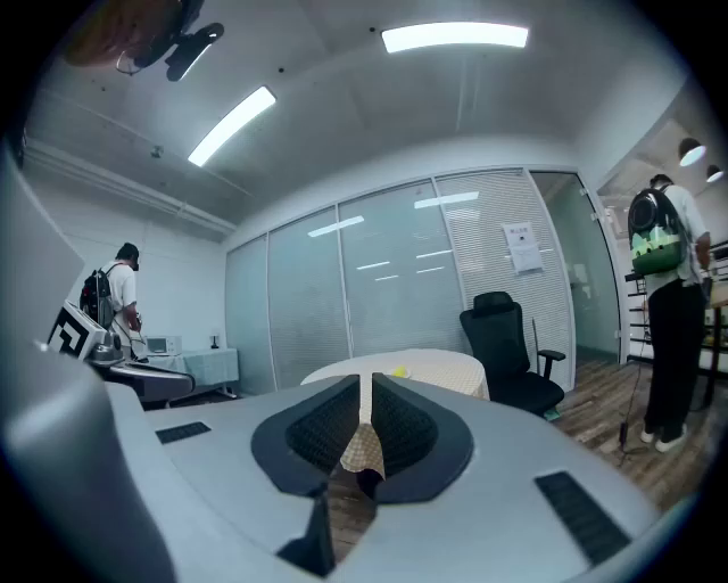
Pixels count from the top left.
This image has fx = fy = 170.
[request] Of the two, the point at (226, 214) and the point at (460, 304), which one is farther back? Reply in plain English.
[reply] Of the point at (226, 214) and the point at (460, 304), the one sitting further away is the point at (226, 214).
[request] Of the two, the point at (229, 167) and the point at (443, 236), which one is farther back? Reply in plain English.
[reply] Of the point at (229, 167) and the point at (443, 236), the one sitting further away is the point at (229, 167).
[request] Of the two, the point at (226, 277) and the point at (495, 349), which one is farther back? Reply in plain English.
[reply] Of the point at (226, 277) and the point at (495, 349), the one sitting further away is the point at (226, 277).
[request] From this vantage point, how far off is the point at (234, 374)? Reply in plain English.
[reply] In this image, the depth of the point at (234, 374) is roughly 2.04 m.
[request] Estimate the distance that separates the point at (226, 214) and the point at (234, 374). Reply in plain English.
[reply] The real-world distance between the point at (226, 214) and the point at (234, 374) is approximately 2.67 m.
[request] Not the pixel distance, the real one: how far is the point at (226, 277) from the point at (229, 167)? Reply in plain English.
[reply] The actual distance between the point at (226, 277) and the point at (229, 167) is close to 1.71 m.
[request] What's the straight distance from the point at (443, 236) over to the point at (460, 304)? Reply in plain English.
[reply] The straight-line distance between the point at (443, 236) and the point at (460, 304) is 0.63 m.
